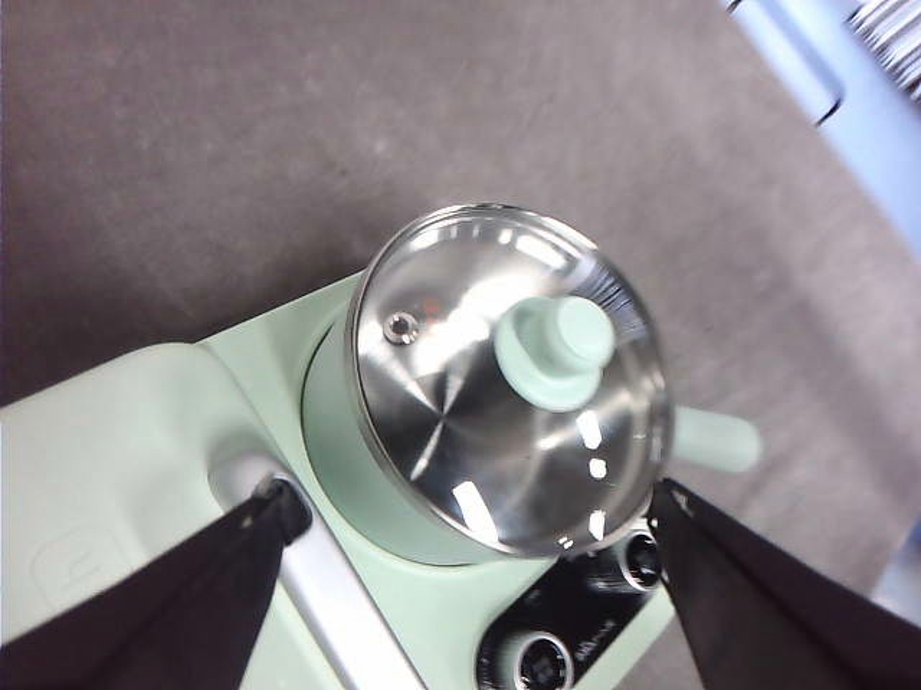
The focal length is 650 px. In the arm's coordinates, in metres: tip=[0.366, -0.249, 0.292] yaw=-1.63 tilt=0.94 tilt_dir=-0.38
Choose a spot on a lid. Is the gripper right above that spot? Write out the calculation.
Lid: at (490, 390)
Going straight down, the gripper lands at: (324, 602)
Error right in the picture ≈ 0.052 m
Error up in the picture ≈ 0.079 m
Picture right, in the arm's axes = (cos(yaw), sin(yaw)) = (cos(-1.63), sin(-1.63)) = (-0.059, -0.998)
Picture up, in the arm's axes = (-sin(yaw), cos(yaw)) = (0.998, -0.059)
Move = error right · picture right + error up · picture up = 0.052 · (-0.059, -0.998) + 0.079 · (0.998, -0.059) = (0.076, -0.057) m
Target = tip + move = (0.366, -0.249) + (0.076, -0.057) = (0.442, -0.306) m
Length of the move = √(0.076² + (-0.057)²) = 0.095 m
Lined up (within 0.02 m)? 0.095 ≥ 0.02, so no
